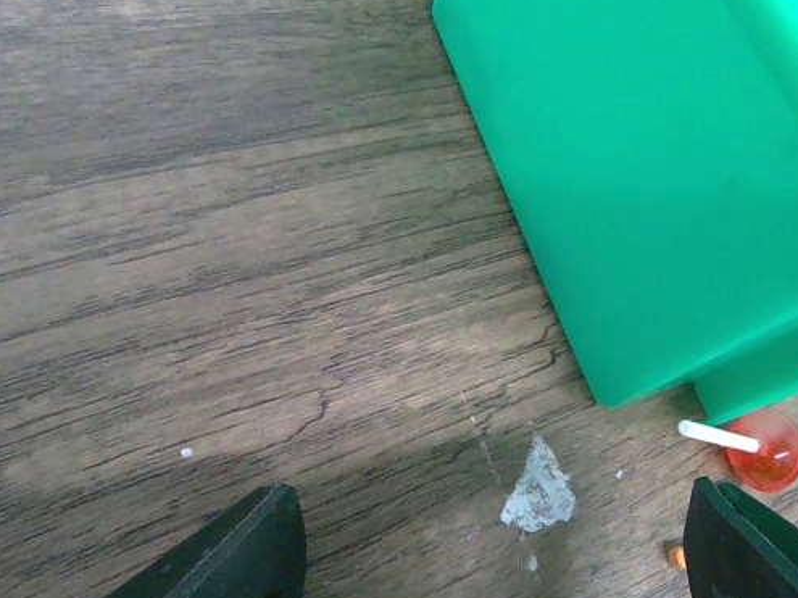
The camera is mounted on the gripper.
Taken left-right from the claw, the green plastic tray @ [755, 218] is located 31 mm right.
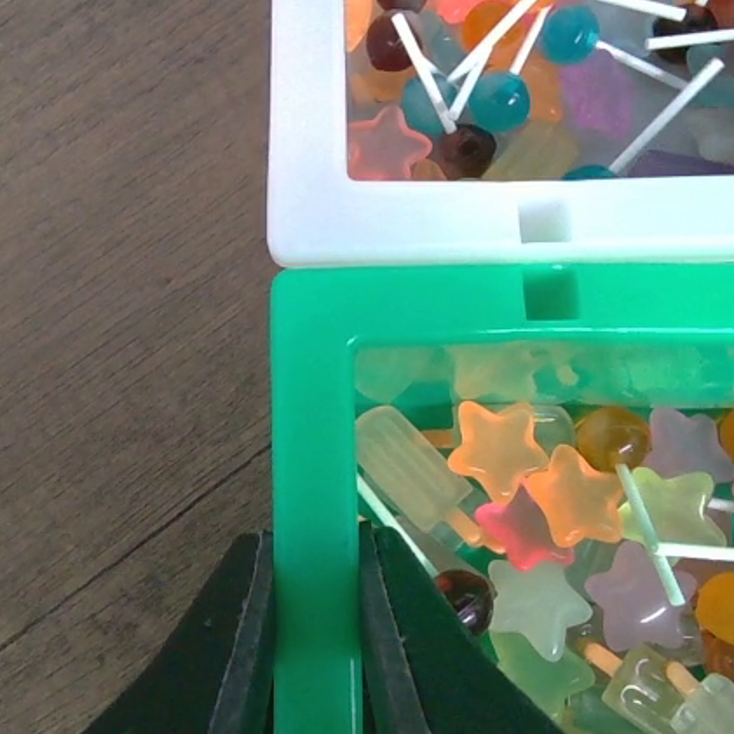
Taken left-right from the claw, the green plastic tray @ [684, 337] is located 45 mm right.
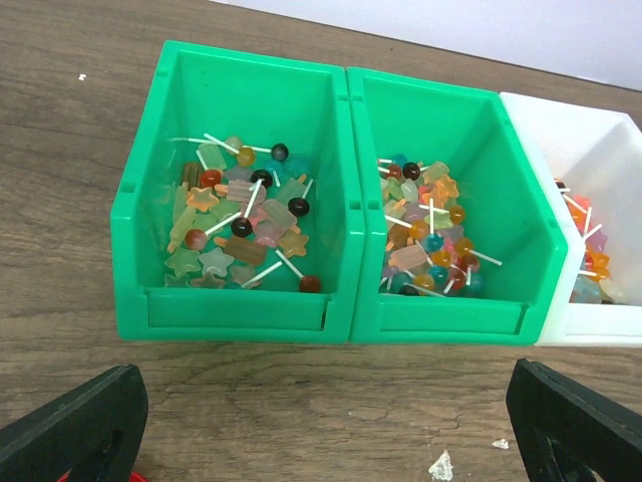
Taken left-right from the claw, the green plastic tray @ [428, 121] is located 79 mm right.
